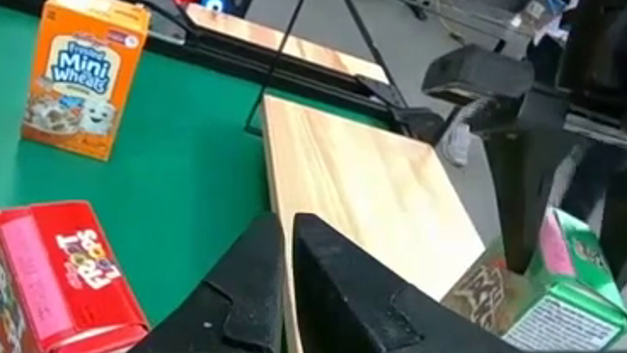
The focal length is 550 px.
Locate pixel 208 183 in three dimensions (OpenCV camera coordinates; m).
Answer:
(-0.091, 0.006, 0.475)

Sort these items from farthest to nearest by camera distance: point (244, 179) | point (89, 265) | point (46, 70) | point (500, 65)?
point (244, 179), point (46, 70), point (500, 65), point (89, 265)

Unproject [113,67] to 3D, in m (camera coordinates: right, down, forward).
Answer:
(-0.147, -0.080, 0.391)

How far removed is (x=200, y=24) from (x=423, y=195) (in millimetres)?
359

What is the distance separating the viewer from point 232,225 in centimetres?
44.8

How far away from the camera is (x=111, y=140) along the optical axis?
42.9 cm

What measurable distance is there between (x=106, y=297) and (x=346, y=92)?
0.541 m

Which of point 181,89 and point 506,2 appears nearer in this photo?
point 181,89

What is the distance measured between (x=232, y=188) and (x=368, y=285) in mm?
414

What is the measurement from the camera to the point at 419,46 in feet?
12.042

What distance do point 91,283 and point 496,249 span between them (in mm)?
219

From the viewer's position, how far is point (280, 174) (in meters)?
0.463

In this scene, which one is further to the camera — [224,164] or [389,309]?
[224,164]

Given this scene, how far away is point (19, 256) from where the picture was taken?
0.662ft

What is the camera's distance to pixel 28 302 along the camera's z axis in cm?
19.1

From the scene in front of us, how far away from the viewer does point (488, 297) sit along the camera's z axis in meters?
0.307

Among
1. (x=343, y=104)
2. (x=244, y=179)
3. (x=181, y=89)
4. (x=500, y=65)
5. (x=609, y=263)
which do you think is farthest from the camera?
(x=343, y=104)

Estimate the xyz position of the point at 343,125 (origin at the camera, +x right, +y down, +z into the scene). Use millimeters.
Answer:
(28, -52, 567)

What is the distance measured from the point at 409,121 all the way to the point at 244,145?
235 millimetres

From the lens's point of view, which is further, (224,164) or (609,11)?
(224,164)

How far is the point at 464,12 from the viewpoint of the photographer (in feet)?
15.194

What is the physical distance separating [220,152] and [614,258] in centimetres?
32.6

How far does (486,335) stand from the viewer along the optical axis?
67mm
